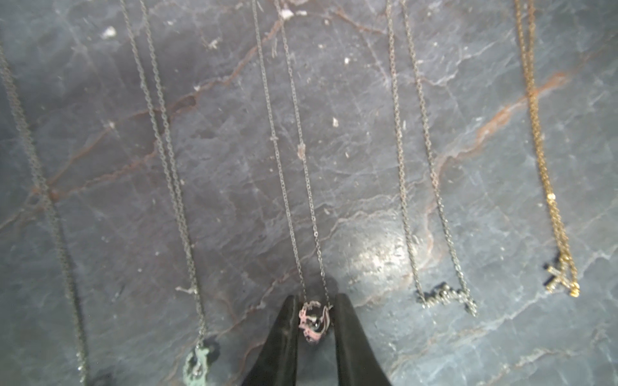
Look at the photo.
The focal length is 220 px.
Quick sanity check: is the gold cross located at (562, 280) closer than 20 centimeters to the end effector tips?
1: No
2: Yes
2: Yes

